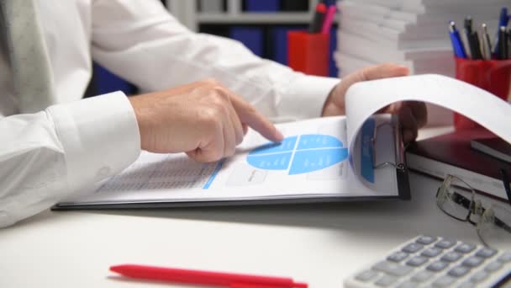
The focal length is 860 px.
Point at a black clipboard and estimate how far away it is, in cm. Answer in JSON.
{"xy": [281, 201], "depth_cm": 68.1}
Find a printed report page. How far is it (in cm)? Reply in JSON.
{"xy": [247, 170], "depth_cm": 74.4}
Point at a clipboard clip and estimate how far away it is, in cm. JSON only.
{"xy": [397, 146], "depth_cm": 76.1}
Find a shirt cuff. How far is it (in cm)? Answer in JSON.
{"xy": [97, 137], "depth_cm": 72.5}
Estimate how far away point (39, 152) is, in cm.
69.6
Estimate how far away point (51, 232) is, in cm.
67.9
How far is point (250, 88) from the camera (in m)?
1.087
